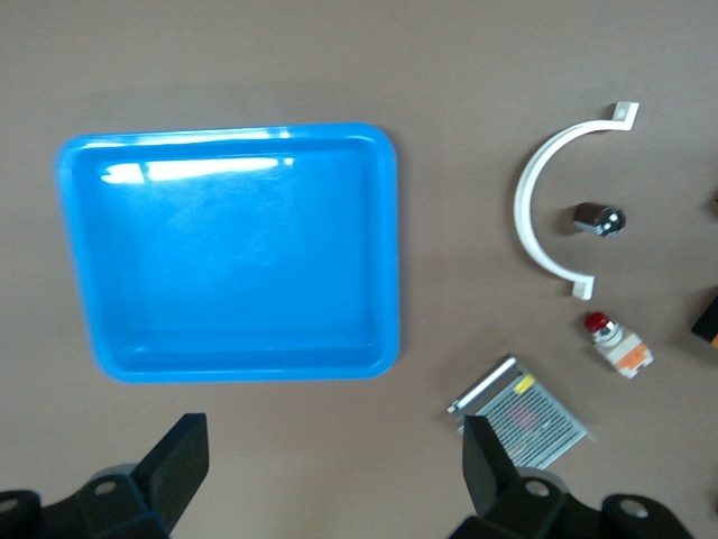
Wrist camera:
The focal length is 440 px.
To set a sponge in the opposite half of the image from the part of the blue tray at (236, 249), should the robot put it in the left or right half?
Right.
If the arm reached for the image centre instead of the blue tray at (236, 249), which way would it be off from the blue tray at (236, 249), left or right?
Right.
